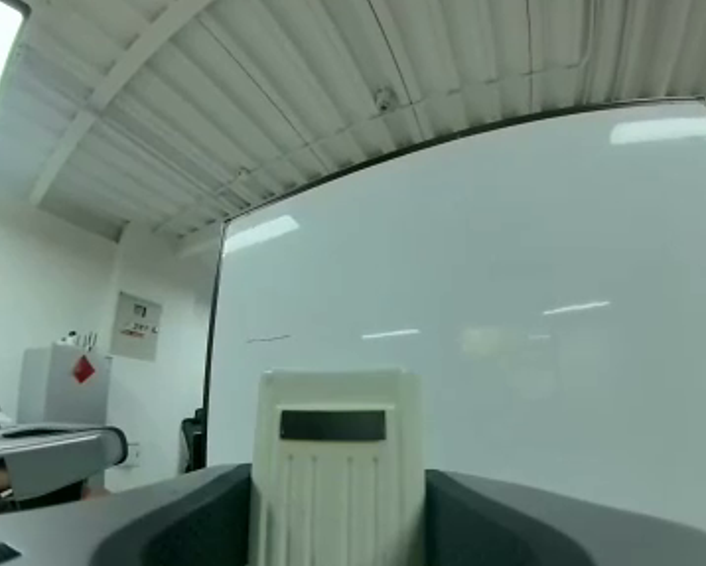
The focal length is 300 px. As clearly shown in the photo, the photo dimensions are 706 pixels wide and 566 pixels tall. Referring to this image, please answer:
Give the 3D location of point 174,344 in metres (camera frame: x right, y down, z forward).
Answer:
(-1.709, 0.547, 2.543)

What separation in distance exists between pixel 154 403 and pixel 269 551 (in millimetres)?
2960

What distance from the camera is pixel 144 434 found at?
2.061m

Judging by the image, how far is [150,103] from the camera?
4.594ft

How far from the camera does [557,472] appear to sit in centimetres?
27.0

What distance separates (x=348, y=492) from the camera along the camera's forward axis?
0.064 meters

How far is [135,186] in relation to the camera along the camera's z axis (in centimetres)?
198.7

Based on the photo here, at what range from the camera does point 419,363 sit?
398mm

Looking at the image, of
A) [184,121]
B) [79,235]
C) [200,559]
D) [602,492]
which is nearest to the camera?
[200,559]

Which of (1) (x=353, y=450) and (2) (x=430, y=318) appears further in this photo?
(2) (x=430, y=318)

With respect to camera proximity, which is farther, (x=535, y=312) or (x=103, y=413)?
(x=103, y=413)

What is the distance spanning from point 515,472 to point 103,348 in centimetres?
284.0

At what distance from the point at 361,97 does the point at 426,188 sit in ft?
4.313

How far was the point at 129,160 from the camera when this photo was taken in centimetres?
174.7

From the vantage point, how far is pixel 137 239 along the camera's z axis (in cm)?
245.9

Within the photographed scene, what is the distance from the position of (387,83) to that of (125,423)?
120.70 inches

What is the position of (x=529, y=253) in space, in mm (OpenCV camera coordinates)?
(243, -46, 381)

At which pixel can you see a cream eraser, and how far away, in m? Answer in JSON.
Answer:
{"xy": [336, 543], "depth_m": 0.059}
